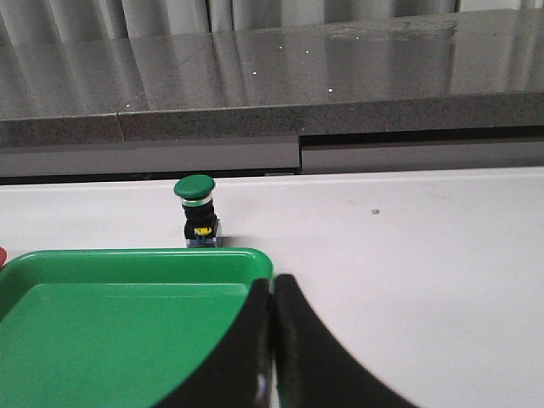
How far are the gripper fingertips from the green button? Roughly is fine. 0.28 metres
